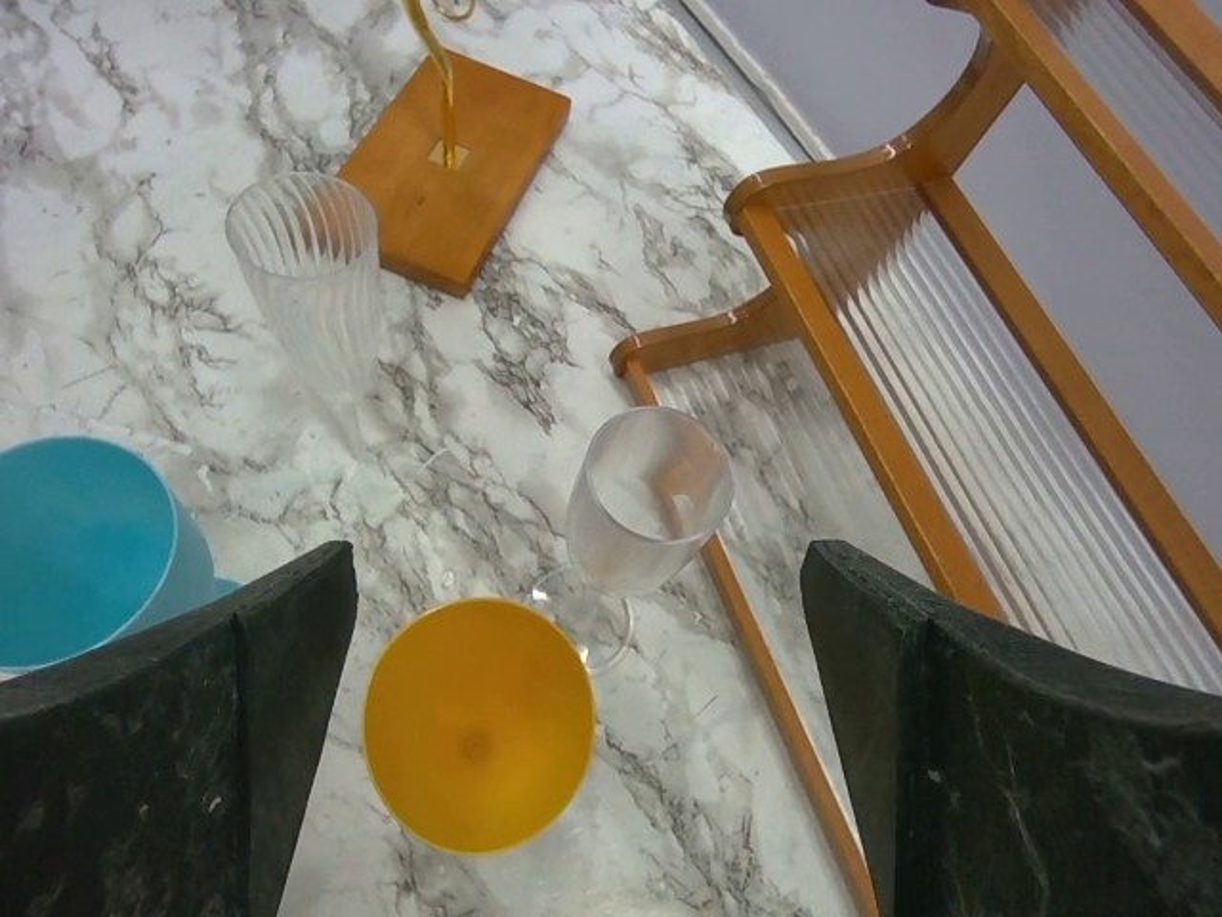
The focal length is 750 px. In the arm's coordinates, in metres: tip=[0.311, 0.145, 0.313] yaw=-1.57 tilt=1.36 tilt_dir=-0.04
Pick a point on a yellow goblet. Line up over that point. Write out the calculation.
Yellow goblet: at (482, 696)
Spot straight below the gripper: (500, 722)
Gap right in the picture ≈ -0.009 m
Gap up in the picture ≈ 0.011 m
Picture right, in the arm's axes = (cos(yaw), sin(yaw)) = (cos(-1.57), sin(-1.57)) = (0.001, -1.000)
Picture up, in the arm's axes = (-sin(yaw), cos(yaw)) = (1.000, 0.001)
Move = gap right × picture right + gap up × picture up = -0.009 × (0.001, -1.000) + 0.011 × (1.000, 0.001) = (0.011, 0.009) m
Target = tip + move = (0.311, 0.145) + (0.011, 0.009) = (0.322, 0.154) m
Distance to move = √(0.011² + 0.009²) = 0.014 m
Lined up to begin with (within 0.02 m)? 0.014 < 0.02, so yes
